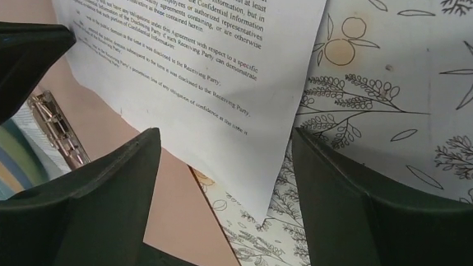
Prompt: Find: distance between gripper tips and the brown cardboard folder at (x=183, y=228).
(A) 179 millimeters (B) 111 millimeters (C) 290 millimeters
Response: (A) 179 millimeters

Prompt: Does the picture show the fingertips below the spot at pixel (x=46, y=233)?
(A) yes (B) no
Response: (B) no

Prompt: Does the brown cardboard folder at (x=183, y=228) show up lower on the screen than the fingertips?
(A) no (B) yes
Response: (B) yes

